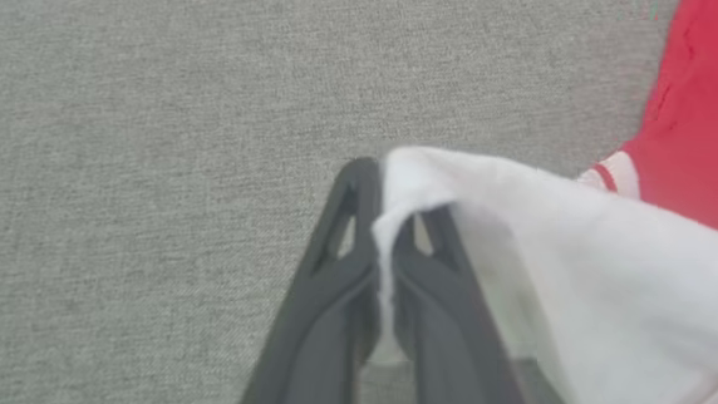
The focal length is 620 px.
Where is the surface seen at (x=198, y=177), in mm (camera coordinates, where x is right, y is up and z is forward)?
(-51, 8, 204)

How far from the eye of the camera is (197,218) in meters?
0.196

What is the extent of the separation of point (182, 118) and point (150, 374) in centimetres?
8.8

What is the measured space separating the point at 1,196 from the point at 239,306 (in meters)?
0.091

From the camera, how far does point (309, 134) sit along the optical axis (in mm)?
209

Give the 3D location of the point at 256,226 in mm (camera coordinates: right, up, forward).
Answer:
(-31, -7, 193)

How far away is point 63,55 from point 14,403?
0.132 metres

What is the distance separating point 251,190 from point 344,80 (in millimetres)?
54

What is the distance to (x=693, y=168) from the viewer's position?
0.178 m

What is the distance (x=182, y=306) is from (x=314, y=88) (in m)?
0.087

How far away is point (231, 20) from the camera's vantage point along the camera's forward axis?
9.63 inches

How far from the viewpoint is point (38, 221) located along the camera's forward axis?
0.200m

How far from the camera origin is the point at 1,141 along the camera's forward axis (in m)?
0.220

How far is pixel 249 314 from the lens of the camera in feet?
0.589

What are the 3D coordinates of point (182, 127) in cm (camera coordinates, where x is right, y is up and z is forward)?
(-6.0, 2.6, 21.6)

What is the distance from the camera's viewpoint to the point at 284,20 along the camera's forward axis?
9.53 inches

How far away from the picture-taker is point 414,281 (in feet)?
0.255

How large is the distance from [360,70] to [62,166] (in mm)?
106
